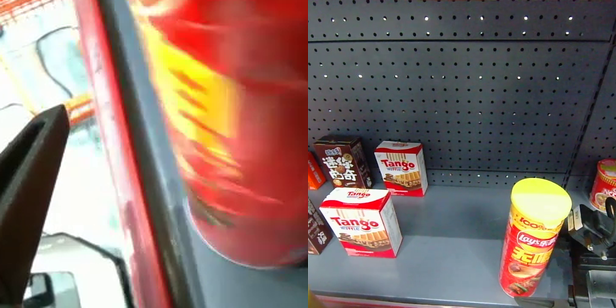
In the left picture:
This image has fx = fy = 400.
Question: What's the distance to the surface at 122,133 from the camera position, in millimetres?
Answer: Estimated at 210 millimetres.

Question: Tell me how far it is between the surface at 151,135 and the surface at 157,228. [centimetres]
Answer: ~4.8 centimetres

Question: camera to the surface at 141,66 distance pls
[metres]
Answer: Its depth is about 0.229 metres.

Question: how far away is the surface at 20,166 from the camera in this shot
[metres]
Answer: About 0.098 metres from the camera.

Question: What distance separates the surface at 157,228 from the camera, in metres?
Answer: It's roughly 0.189 metres from the lens.

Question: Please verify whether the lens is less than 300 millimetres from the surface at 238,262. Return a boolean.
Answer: True

